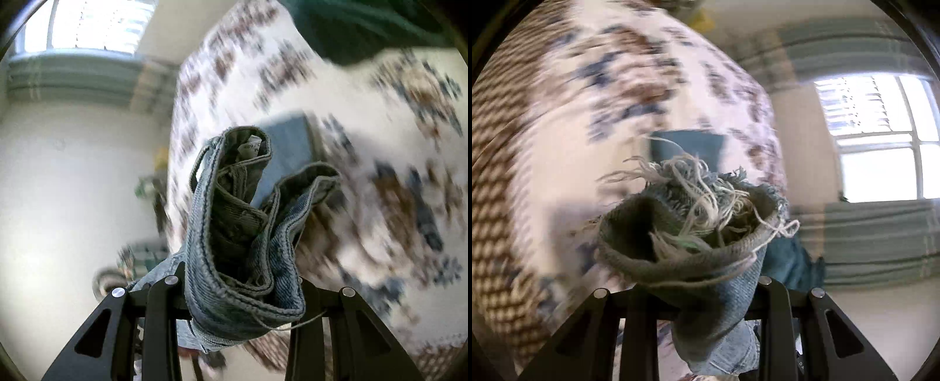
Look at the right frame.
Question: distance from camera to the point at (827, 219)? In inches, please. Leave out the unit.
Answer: 54.9

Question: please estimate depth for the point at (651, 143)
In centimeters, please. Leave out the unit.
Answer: 39.9

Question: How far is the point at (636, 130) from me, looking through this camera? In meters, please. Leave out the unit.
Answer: 0.415

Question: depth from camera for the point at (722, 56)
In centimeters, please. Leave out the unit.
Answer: 85.5

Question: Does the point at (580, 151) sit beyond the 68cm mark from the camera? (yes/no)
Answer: no

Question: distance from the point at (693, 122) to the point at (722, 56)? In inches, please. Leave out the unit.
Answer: 26.6

